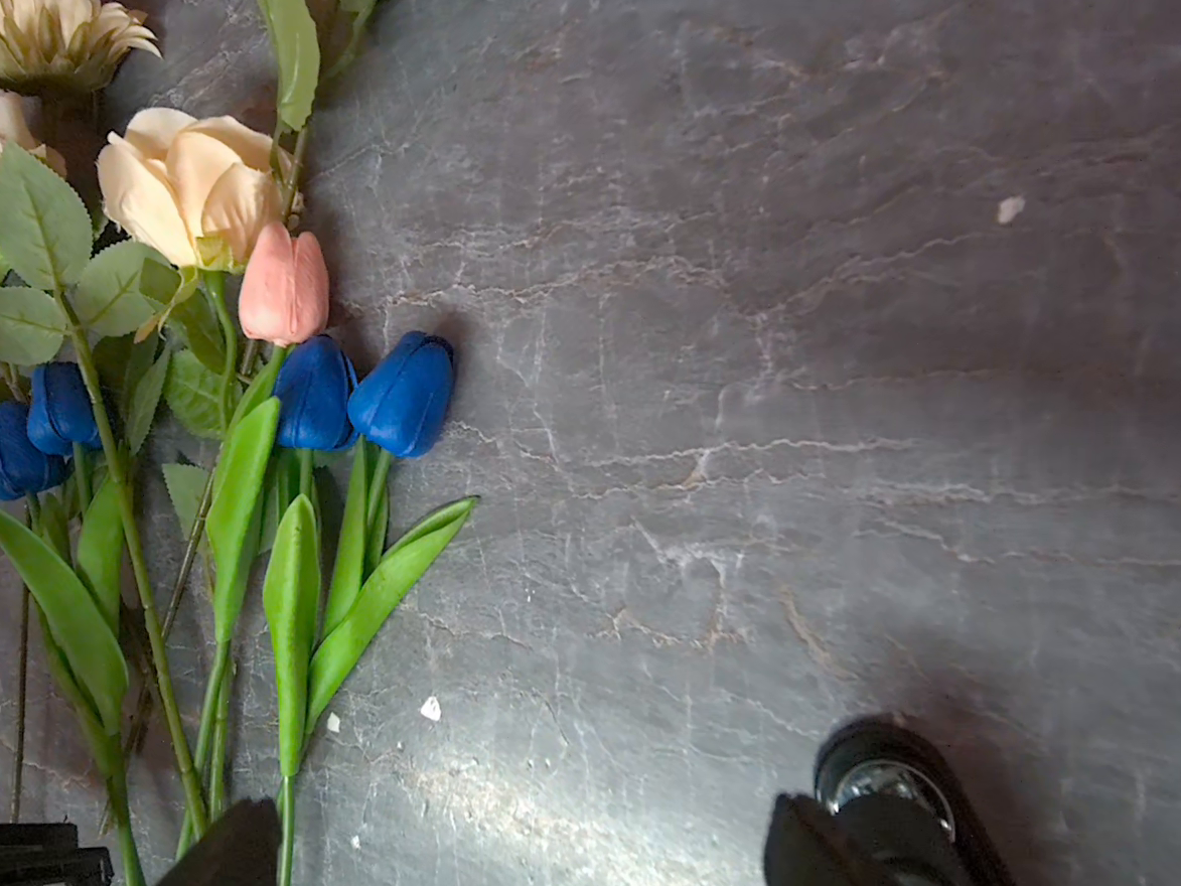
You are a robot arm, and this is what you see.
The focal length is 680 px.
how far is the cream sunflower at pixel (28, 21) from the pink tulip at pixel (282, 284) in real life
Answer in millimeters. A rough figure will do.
Going straight from the pink tulip to the cream sunflower covers 191 mm.
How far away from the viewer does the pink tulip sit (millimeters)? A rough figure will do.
The pink tulip lies at roughly 266 mm from the camera.
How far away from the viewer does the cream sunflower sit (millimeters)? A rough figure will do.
The z-distance from the camera to the cream sunflower is 315 mm.
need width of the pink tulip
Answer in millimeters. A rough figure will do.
The breadth of the pink tulip is about 33 mm.
